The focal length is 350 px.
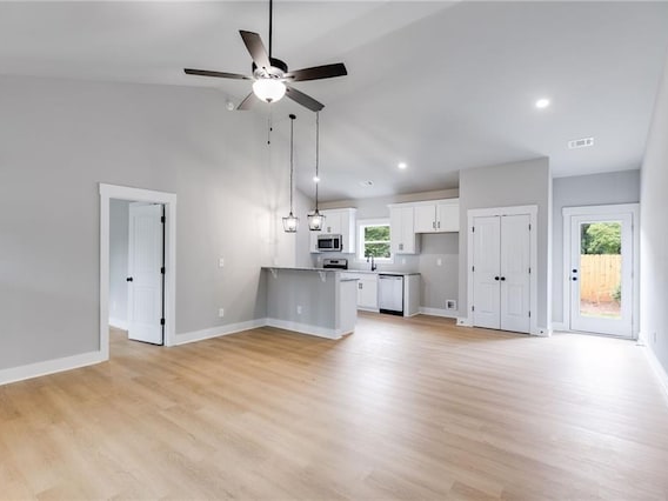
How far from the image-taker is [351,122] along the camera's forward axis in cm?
579

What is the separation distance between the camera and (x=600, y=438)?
263 centimetres

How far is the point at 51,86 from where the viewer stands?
12.0 ft

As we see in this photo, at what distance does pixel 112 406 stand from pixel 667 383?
5.19 meters

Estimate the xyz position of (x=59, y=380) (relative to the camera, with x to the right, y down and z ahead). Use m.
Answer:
(-2.83, 1.34, 3.47)

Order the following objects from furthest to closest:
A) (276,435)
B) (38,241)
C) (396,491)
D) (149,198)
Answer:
(149,198), (38,241), (276,435), (396,491)

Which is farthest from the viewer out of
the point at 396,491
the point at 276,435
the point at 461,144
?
the point at 461,144

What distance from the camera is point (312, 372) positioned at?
387cm

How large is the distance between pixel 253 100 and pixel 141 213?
2.97 metres

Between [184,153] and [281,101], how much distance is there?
175 centimetres

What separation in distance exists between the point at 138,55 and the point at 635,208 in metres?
7.40

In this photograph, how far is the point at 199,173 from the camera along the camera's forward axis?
5.25m

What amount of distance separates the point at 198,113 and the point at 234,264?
2.40 metres

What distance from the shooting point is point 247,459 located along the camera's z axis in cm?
222

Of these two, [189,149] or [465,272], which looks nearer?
[189,149]

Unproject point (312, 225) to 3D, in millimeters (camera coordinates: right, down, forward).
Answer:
(-378, -422, 5828)

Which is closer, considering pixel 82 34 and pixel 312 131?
pixel 82 34

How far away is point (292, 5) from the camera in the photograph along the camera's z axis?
299cm

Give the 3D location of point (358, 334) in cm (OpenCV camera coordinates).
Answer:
(38, 138, 576)

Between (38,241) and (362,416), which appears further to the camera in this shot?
(38,241)

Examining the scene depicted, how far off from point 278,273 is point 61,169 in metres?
3.43

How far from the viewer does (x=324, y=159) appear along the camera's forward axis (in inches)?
282

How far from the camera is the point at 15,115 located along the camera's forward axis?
344cm
